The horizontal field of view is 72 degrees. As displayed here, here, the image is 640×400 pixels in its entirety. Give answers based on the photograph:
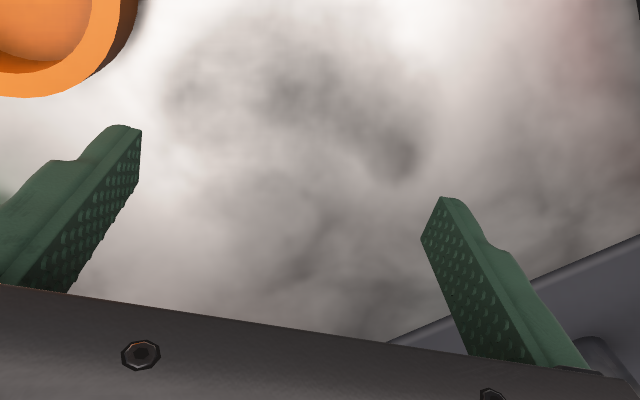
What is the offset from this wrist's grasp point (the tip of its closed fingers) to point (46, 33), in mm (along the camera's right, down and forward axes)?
(-86, -54, 0)

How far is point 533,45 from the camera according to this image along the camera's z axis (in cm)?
16.2

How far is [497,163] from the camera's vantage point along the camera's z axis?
18.6cm

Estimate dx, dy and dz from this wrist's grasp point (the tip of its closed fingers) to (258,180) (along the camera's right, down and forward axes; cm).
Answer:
(-1.7, -0.4, 3.2)

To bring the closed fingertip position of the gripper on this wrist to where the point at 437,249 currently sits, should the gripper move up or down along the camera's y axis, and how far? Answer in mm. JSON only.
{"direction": "down", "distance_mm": 21}

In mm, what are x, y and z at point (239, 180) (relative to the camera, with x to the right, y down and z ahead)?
(-34, -8, 184)

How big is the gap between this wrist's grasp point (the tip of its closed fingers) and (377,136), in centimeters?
4.7

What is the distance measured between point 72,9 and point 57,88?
0.029 m

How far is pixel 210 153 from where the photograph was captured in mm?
178

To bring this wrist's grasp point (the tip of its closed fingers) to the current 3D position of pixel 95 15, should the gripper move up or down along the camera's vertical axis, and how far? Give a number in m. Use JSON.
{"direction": "up", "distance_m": 0.053}

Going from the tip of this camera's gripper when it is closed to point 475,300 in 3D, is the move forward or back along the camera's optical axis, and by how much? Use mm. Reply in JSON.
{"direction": "back", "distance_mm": 31}

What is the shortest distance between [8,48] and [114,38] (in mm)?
48

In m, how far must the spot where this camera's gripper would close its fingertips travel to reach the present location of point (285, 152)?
0.031

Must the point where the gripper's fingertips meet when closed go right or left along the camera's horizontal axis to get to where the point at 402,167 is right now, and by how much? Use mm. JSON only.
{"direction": "right", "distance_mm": 44}

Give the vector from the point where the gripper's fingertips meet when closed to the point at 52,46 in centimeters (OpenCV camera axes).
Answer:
(-8.5, -5.0, 0.2)

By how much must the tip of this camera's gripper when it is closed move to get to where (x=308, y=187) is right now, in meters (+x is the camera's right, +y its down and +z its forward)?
(0.004, -0.001, 0.035)

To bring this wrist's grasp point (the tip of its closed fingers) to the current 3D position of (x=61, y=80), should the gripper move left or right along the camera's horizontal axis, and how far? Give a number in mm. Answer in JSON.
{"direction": "left", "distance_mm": 75}

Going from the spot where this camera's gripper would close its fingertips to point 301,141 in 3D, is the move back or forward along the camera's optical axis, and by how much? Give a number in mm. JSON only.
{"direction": "forward", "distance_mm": 25}

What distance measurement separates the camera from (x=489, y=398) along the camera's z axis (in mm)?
64

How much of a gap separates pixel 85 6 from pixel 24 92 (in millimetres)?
35
